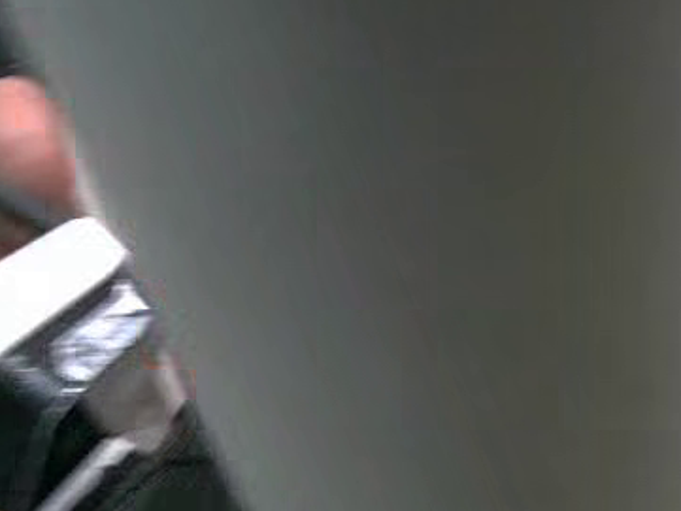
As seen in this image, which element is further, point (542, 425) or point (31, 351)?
point (31, 351)

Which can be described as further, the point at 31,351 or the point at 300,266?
the point at 31,351

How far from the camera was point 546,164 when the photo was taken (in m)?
0.041

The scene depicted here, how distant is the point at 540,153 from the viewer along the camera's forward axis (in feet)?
0.133

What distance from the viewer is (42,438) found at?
0.128m

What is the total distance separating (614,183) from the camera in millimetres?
41

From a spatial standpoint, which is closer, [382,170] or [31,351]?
[382,170]

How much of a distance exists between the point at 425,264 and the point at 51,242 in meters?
0.104

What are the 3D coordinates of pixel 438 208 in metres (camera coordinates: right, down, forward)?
(0.006, -0.003, 0.043)

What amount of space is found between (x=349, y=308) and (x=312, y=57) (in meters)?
0.016

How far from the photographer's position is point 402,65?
4.1 centimetres

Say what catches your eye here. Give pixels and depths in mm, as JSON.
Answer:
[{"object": "leg", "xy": [551, 259], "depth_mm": 43}]

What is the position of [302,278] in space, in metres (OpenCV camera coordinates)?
(-0.002, 0.001, 0.049)

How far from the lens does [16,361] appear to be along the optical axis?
12.5cm

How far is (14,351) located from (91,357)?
0.036 feet

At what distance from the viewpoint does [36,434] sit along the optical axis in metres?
0.129

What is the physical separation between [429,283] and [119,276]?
0.098m

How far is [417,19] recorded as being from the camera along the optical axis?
0.130 feet
